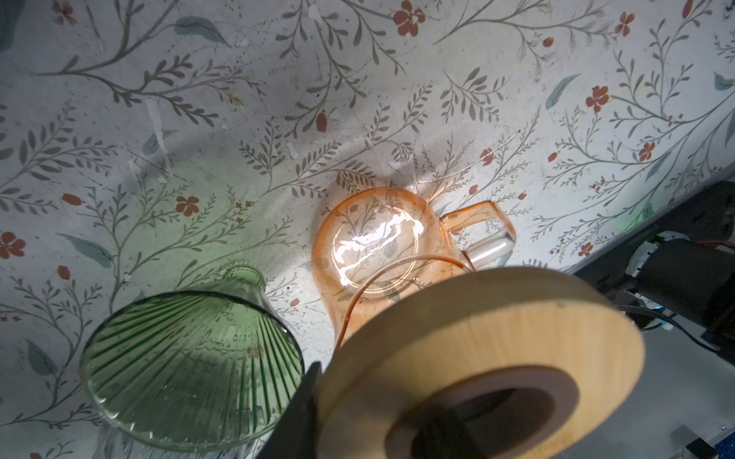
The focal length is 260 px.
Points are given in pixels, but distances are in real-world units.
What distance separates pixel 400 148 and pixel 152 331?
0.589ft

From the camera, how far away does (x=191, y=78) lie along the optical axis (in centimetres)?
14.9

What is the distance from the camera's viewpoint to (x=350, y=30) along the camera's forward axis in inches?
6.15

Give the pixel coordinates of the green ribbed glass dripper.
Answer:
(190, 369)

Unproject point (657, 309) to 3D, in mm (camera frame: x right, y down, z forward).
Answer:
(339, 87, 300)

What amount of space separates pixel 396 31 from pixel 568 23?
0.125 meters

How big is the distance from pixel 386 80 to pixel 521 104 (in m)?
0.105

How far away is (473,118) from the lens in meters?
0.189

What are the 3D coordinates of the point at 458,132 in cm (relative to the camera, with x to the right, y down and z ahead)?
(6.7, -6.7, 19.0)

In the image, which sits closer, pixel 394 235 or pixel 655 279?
pixel 394 235

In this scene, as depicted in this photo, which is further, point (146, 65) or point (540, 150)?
point (540, 150)

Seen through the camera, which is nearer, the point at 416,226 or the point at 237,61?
the point at 237,61

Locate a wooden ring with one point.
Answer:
(477, 349)

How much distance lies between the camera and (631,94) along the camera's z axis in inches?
8.15

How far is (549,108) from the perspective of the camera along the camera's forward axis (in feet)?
0.648

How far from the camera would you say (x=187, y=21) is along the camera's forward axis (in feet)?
0.460

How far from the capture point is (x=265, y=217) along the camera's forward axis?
0.600ft

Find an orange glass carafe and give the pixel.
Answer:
(373, 246)

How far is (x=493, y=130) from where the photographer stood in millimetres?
195

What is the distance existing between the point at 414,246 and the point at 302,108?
0.128 metres
